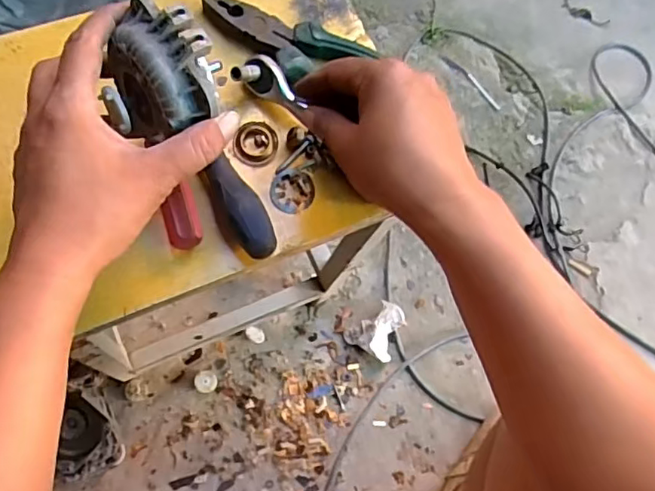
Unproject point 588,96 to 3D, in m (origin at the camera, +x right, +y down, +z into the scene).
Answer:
(0.459, -0.265, 1.047)

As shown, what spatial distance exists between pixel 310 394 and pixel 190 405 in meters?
0.165

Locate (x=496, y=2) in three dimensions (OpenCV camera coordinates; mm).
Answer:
(319, -463, 1114)

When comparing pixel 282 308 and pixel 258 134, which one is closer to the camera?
pixel 258 134

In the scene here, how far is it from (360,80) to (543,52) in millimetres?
875

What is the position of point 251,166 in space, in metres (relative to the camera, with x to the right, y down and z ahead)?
(-0.056, -0.058, 0.418)

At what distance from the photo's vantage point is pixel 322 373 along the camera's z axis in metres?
0.807

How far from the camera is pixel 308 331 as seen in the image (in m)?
0.827

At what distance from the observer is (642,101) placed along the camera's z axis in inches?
42.18

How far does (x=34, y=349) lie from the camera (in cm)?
25.3

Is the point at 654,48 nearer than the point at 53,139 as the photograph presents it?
No

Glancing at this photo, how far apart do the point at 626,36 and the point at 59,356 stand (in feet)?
3.856

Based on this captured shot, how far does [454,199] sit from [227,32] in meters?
0.243

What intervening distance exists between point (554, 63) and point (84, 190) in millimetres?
1011

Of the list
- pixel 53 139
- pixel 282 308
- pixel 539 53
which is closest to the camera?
pixel 53 139

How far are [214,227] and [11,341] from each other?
0.555 ft

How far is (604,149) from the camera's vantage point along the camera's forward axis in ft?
3.196

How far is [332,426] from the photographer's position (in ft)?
2.558

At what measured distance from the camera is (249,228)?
0.374 meters

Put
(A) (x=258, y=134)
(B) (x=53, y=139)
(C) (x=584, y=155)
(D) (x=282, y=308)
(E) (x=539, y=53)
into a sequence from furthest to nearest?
(E) (x=539, y=53) > (C) (x=584, y=155) > (D) (x=282, y=308) > (A) (x=258, y=134) > (B) (x=53, y=139)

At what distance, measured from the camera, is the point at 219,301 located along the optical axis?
82.4 cm

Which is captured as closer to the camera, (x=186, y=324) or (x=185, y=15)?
(x=185, y=15)

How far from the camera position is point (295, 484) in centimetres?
74.4
